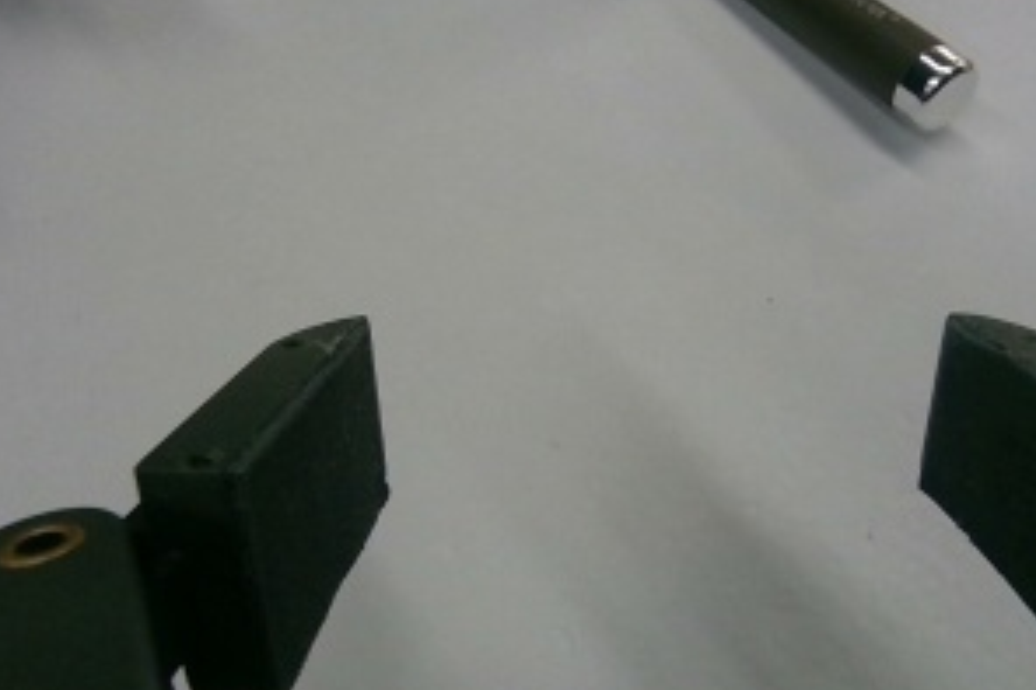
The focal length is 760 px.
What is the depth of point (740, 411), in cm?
16.3
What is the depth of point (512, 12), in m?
0.244
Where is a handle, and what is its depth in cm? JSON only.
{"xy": [887, 54], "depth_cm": 18.9}
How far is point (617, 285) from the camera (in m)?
0.184
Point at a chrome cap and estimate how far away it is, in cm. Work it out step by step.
Location: (939, 82)
Edges: (910, 67), (958, 107)
Span in pixels = √((958 − 910)² + (107 − 67)²) = 62 px
Real span ≈ 1.6 cm
Depth = focal length × real span ÷ span in pixels = 760 × 1.6 ÷ 62 = 19.6 cm
